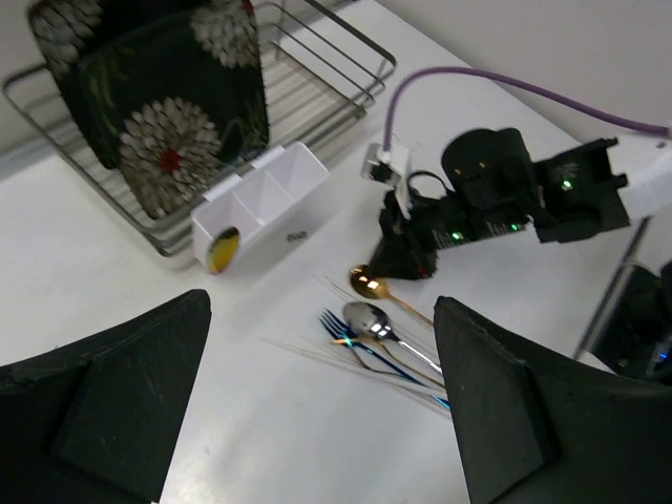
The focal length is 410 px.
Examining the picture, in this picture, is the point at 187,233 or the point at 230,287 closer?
the point at 187,233

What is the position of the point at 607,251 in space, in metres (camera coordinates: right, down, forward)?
(0.440, -0.007, 0.662)

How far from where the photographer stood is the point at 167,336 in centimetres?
11.5

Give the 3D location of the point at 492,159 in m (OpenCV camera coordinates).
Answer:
(0.139, -0.086, 0.364)

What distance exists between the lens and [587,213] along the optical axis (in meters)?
0.37

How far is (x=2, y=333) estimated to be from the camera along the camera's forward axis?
17.14 inches

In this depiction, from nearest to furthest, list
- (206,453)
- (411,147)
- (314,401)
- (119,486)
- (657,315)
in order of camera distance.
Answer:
(119,486)
(206,453)
(314,401)
(657,315)
(411,147)

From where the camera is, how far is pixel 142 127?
1.346ft

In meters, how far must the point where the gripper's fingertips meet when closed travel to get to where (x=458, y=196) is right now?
0.30

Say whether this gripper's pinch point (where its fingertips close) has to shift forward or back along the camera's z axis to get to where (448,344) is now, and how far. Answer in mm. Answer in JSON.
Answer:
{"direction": "back", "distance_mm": 21}

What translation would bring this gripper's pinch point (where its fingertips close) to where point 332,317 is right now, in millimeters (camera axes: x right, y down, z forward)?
(1, 60, 366)

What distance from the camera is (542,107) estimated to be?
0.79 meters

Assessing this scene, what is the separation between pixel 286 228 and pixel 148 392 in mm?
467

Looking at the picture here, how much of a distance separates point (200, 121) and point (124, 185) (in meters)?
0.13

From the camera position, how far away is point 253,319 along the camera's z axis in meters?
0.50

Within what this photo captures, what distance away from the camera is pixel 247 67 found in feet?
1.52

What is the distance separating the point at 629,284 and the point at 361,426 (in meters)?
0.47

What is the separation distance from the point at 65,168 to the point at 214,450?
41.2 centimetres

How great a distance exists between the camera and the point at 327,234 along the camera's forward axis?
0.57 metres

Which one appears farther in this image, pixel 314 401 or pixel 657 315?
pixel 657 315

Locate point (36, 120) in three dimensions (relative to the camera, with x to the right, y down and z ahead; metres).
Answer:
(-0.342, -0.155, 0.465)

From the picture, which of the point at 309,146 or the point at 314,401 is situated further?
the point at 309,146

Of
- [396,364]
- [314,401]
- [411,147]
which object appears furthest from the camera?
[411,147]

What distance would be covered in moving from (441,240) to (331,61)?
457 millimetres

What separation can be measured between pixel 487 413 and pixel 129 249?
506mm

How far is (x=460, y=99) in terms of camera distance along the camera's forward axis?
0.77 m

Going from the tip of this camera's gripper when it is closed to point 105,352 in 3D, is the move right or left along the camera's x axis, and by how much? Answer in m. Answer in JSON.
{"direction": "left", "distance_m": 0.044}
